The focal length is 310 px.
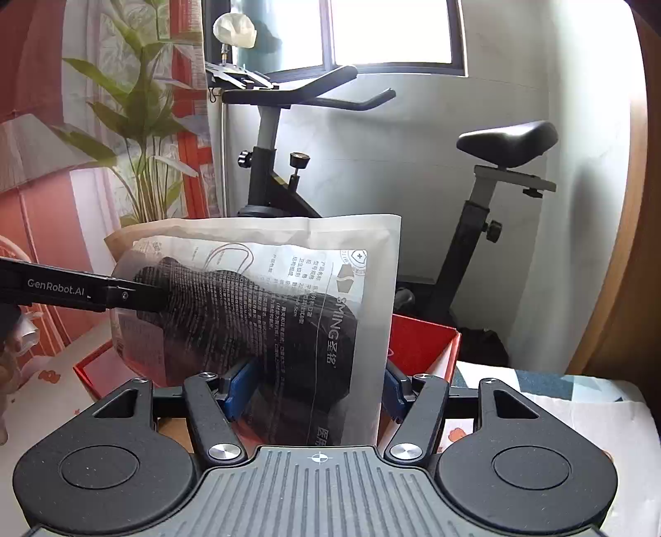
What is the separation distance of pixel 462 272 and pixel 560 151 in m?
0.458

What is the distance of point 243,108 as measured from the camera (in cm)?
101.9

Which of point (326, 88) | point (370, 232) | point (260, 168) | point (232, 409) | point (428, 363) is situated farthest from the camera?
point (260, 168)

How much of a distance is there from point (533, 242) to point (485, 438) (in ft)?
3.414

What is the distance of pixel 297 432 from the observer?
138 mm

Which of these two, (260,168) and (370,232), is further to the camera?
(260,168)

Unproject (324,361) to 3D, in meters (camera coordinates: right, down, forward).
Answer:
(0.003, 0.032, 0.130)

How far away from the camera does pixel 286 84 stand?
1.013m

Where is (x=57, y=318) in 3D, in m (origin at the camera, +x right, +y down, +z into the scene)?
(-0.487, 0.057, 0.421)

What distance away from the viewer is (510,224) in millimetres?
849

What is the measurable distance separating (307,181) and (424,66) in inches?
24.50

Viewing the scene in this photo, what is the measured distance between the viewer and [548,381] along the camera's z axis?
1.102 ft

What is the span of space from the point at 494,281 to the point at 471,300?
0.115 m

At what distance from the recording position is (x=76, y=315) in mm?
465

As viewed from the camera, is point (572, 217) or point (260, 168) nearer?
point (572, 217)

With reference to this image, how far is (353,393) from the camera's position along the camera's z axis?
0.416ft

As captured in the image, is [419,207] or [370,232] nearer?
[370,232]

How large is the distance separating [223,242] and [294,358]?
74 millimetres

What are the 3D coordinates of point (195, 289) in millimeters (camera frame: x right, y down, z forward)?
(-69, 1, 165)

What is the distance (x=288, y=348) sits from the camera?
0.137 metres

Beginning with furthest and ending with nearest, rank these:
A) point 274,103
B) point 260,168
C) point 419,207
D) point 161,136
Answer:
point 419,207, point 260,168, point 161,136, point 274,103

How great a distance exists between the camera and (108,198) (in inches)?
19.26

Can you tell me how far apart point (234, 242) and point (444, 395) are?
0.123 m
